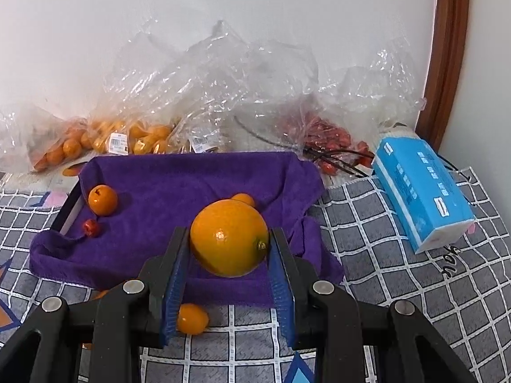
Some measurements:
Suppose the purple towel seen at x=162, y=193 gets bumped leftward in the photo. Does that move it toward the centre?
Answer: No
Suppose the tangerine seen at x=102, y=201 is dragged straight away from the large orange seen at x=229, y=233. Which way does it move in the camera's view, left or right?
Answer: Left
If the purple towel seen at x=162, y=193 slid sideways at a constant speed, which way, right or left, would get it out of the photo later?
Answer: Right
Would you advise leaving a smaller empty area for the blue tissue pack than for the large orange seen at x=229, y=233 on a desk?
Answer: No
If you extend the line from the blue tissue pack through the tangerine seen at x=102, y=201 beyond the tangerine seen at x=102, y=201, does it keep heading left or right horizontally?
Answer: Left
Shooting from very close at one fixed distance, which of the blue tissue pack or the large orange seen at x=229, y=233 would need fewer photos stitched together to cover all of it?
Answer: The large orange
